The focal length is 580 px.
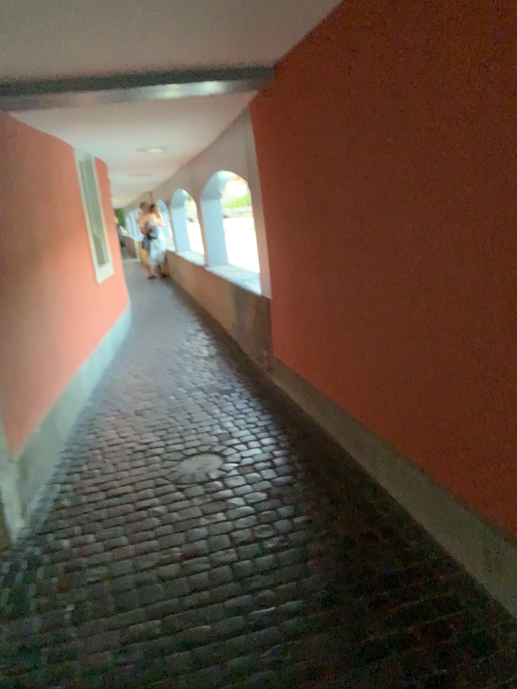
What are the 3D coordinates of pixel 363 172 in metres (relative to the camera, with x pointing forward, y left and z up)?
(2.38, -0.44, 0.68)

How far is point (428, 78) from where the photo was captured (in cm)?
183

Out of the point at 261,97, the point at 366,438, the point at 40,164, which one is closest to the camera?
the point at 366,438

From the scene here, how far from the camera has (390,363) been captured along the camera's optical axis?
241 centimetres

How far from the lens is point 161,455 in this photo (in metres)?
3.25

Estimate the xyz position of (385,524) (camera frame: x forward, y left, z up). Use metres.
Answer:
(2.36, -0.52, -0.77)

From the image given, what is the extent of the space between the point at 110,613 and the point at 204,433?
5.01 feet

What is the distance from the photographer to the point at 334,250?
282 cm

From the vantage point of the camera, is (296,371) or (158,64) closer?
(158,64)

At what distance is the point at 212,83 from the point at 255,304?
1.79 metres

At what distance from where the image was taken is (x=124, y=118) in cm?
398

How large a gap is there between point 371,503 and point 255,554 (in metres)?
0.59

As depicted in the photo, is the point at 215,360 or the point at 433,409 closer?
the point at 433,409

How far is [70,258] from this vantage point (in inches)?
180

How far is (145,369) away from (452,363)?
11.1 feet

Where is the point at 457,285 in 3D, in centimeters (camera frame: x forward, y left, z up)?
(185, -64, 17)

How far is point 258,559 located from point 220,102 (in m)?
2.84

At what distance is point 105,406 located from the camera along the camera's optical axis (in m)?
4.12

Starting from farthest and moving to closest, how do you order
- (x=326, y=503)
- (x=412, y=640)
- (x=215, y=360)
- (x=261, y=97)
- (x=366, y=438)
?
1. (x=215, y=360)
2. (x=261, y=97)
3. (x=366, y=438)
4. (x=326, y=503)
5. (x=412, y=640)

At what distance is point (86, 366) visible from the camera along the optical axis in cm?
484

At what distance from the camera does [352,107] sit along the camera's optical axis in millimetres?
2373

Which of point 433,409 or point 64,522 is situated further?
point 64,522

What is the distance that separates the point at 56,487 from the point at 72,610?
104 cm
